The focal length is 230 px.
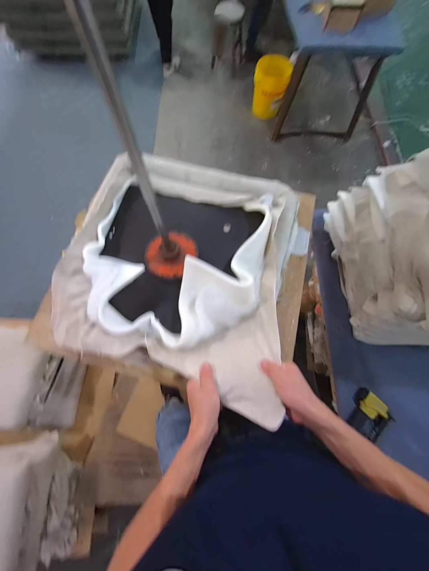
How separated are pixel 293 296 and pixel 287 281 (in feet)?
0.160

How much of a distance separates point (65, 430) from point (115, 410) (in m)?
0.311

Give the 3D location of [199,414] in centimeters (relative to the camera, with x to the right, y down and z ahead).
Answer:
(-2.7, 22.5, 39.6)

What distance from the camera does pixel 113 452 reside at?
118.4 cm

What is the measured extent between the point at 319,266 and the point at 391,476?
0.788 meters

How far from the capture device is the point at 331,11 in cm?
163.8

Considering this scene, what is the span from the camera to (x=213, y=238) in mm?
666

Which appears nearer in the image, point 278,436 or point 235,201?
point 278,436

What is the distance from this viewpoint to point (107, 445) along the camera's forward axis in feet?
3.884

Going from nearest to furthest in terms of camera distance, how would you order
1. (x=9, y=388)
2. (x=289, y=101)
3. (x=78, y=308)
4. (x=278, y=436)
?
(x=278, y=436)
(x=78, y=308)
(x=9, y=388)
(x=289, y=101)

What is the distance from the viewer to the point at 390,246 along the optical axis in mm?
652

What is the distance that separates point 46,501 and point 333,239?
166.6 centimetres

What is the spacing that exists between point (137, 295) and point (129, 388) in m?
0.933

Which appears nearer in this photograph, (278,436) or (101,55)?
(101,55)

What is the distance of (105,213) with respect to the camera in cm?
63.7

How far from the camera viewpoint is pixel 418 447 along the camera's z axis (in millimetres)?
764

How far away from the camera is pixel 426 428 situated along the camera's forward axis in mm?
776

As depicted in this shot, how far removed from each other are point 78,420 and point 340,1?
3.247 m

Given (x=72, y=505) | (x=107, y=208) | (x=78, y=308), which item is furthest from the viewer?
(x=72, y=505)

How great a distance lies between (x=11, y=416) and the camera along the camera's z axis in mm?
1027

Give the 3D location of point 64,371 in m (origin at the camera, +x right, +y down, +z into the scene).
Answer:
(-0.853, 0.492, 1.296)

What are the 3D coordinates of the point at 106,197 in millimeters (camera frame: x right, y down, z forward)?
(-303, -246, 640)

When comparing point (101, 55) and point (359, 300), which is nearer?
point (101, 55)
